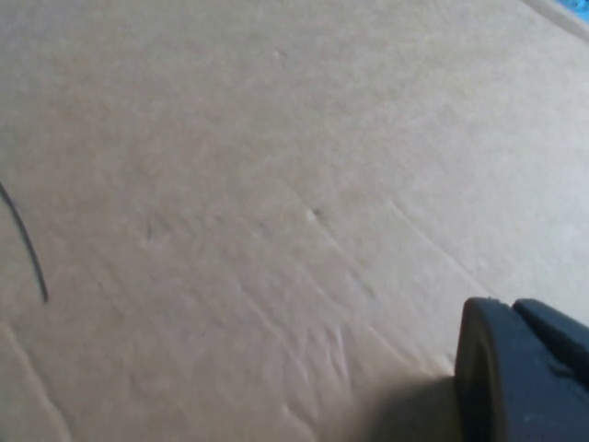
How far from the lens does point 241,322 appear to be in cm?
18.2

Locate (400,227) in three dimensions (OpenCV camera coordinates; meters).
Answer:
(0.046, 0.000, 0.227)

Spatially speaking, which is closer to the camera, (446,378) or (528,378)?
(528,378)

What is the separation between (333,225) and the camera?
0.220 metres

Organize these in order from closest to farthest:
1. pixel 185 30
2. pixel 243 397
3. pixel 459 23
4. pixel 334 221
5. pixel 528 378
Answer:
1. pixel 528 378
2. pixel 243 397
3. pixel 334 221
4. pixel 185 30
5. pixel 459 23

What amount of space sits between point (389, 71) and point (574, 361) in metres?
0.235

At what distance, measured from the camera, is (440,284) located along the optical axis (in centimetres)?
21.0

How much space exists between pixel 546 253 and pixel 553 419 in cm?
17.0

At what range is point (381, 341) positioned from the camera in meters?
0.188

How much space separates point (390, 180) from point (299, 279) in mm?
73

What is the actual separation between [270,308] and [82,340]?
59mm

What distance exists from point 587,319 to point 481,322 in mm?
126

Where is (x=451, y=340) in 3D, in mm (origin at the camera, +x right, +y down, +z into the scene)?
(56, 38, 192)

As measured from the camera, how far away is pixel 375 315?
195mm

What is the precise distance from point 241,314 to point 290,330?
0.056 feet

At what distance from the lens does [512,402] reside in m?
0.079

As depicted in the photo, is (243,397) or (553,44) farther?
(553,44)

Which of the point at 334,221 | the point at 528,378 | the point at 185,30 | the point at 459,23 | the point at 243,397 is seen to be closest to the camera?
the point at 528,378

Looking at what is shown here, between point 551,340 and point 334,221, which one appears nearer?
point 551,340

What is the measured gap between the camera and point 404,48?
1.045ft

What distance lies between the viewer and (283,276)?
0.651 feet

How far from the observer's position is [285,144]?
24.2 cm

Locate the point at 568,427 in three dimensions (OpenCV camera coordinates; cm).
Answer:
(3.6, 2.6, 7.3)
